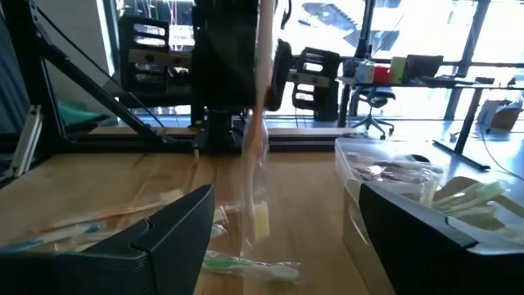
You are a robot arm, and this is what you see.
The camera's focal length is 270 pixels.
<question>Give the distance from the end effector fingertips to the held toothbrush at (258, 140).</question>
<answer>From the fingertips, the distance to the held toothbrush at (258, 140) comes to 6.4 centimeters.</answer>
